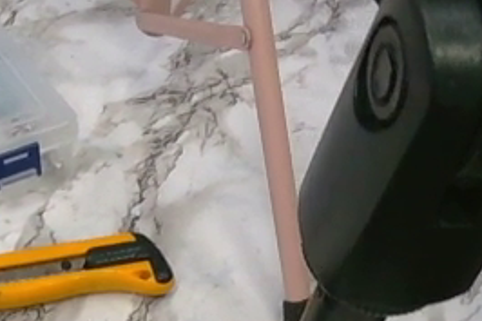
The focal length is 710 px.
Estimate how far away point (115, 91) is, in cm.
46.9
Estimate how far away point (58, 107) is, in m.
0.385
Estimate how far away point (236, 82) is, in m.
0.502
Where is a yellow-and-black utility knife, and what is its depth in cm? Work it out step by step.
Position in the image: (124, 262)
Edges: (12, 253), (17, 307)
Size in the image = √((17 - 12)² + (307 - 253)²) = 54 px
Actual size ≈ 2.8 cm
Distance from the camera = focal length × actual size / size in the image = 710 × 2.8 / 54 = 36.8 cm
